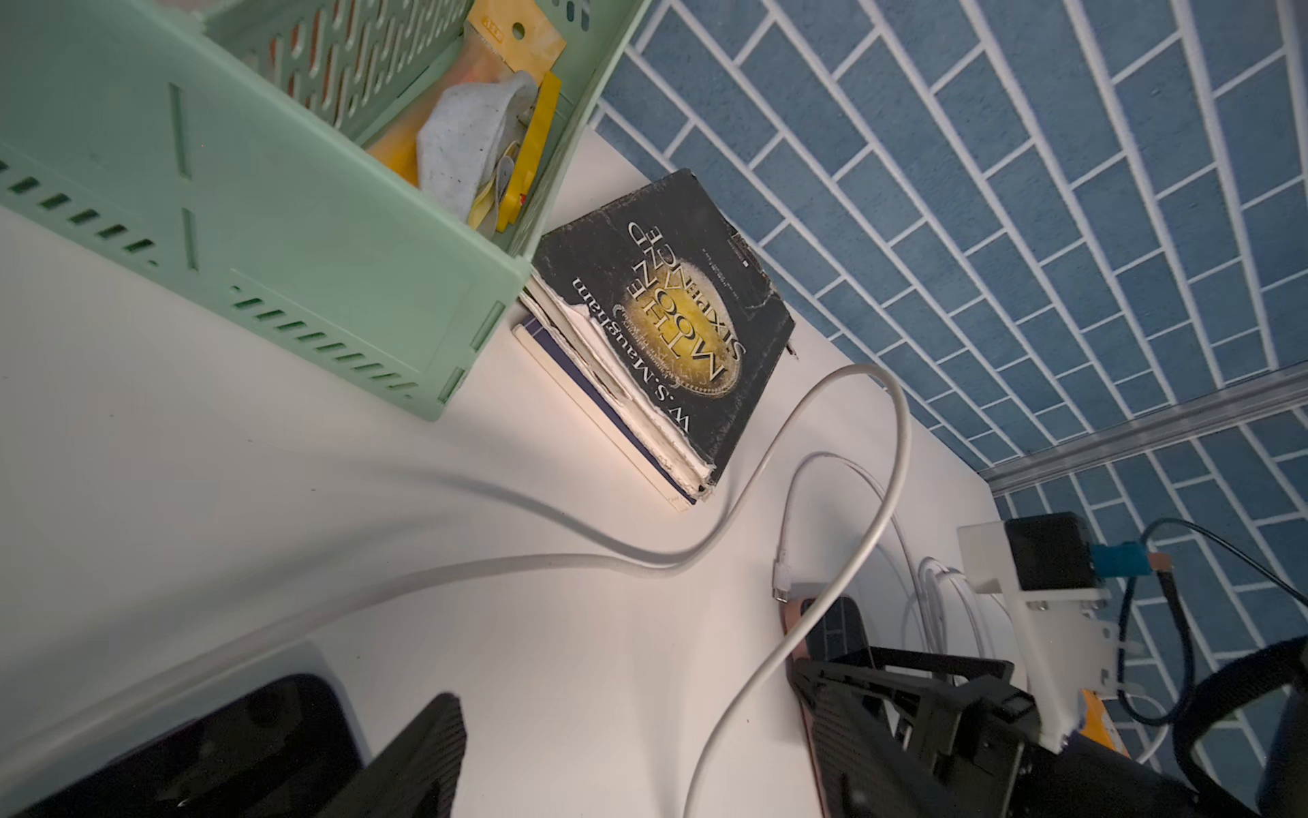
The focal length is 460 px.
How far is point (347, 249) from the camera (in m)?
0.129
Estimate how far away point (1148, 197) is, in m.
0.378
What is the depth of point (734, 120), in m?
0.365
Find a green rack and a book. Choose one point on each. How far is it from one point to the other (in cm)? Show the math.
Green rack: at (188, 117), depth ~ 10.6 cm
Book: at (665, 322), depth ~ 26.8 cm
Gap across the image ~ 11.9 cm
Depth gap = 26.8 - 10.6 = 16.2 cm
Distance = sqrt(gap across the image**2 + depth gap**2) = sqrt(11.9**2 + 16.2**2) = 20.1 cm
